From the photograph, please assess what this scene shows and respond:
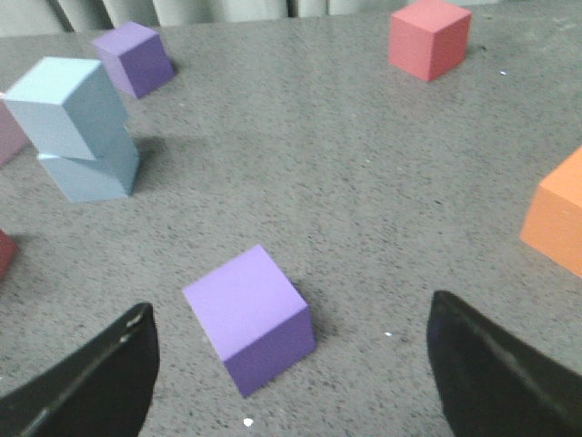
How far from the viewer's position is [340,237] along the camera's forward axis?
0.382 meters

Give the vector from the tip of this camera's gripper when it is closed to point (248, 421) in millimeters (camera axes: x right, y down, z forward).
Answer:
(-29, 107, 176)

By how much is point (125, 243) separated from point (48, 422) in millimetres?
356

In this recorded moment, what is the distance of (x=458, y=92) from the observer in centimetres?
49.3

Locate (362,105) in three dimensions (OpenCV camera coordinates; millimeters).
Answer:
(82, -114, 498)

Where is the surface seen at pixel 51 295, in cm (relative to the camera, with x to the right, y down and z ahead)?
(-19.8, 7.3, 37.7)

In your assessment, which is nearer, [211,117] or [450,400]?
[450,400]

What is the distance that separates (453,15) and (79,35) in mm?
537

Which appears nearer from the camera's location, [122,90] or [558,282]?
[558,282]

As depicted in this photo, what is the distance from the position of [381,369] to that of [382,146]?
0.746ft

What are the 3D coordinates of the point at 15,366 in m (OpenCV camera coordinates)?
(-0.205, 0.118, 0.338)

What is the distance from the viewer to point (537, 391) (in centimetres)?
7.0

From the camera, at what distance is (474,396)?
90 mm

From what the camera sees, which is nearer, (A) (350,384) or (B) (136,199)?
(A) (350,384)

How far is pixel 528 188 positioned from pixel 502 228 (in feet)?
0.179

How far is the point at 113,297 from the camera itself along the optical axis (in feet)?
1.209

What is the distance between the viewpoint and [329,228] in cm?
39.0

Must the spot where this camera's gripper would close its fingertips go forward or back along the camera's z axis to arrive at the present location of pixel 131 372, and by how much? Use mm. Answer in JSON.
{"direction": "back", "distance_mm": 21}

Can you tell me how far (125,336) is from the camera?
0.310ft

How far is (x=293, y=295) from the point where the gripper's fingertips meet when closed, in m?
0.166

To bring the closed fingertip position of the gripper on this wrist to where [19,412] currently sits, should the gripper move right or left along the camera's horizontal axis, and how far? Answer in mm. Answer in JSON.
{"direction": "left", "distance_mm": 44}

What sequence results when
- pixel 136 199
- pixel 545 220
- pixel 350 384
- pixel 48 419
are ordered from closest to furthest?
1. pixel 48 419
2. pixel 350 384
3. pixel 545 220
4. pixel 136 199

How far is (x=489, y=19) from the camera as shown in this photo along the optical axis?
1.916 feet

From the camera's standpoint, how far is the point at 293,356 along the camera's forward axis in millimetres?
305

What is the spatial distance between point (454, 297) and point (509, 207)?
0.311 meters

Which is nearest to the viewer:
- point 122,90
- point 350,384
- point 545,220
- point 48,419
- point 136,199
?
point 48,419

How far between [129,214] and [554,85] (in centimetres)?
46.0
